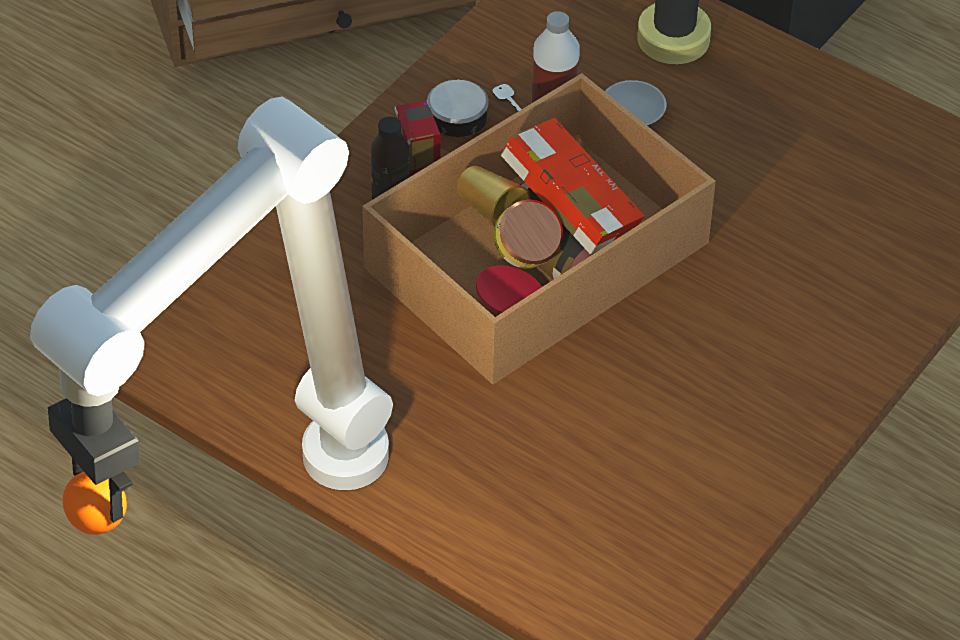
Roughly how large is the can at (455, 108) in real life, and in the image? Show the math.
True size ≈ 8.3 cm
Edge pixels: (434, 117), (487, 96)
Size in pixels = √((487 − 434)² + (117 − 96)²) = 57 px
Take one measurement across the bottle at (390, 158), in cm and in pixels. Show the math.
True size ≈ 4.9 cm
Edge pixels: (371, 158), (408, 158)
Size in pixels = 408 − 371 = 37 px
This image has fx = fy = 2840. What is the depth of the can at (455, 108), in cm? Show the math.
Depth = focal length × true size / size in pixels = 2840 × 8.3 / 57 = 413.5 cm
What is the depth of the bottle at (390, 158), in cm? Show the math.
Depth = focal length × true size / size in pixels = 2840 × 4.9 / 37 = 376.1 cm
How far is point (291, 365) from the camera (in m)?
3.635
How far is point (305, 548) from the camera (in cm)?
437.3
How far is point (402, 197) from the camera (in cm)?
369.2
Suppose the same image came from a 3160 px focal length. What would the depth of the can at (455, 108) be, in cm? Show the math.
Depth = focal length × true size / size in pixels = 3160 × 8.3 / 57 = 460.1 cm
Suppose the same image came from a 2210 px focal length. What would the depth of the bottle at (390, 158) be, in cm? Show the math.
Depth = focal length × true size / size in pixels = 2210 × 4.9 / 37 = 292.7 cm
